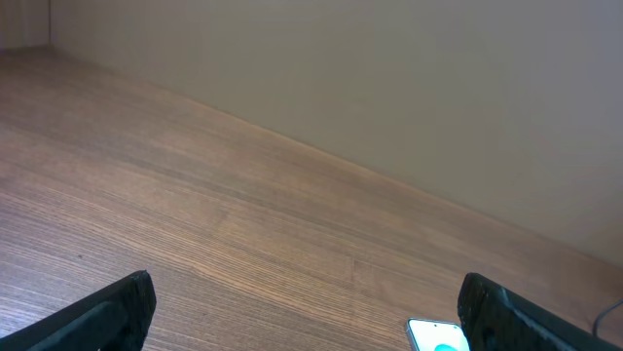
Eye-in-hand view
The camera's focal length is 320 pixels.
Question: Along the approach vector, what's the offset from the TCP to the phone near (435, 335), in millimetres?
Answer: Roughly 147 millimetres.

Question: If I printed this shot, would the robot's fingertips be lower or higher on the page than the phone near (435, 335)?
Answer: In the shot, the robot's fingertips appear higher than the phone near (435, 335).

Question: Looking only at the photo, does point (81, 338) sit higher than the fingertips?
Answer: No.

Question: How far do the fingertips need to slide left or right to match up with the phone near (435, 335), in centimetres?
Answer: About 12.8 centimetres right.

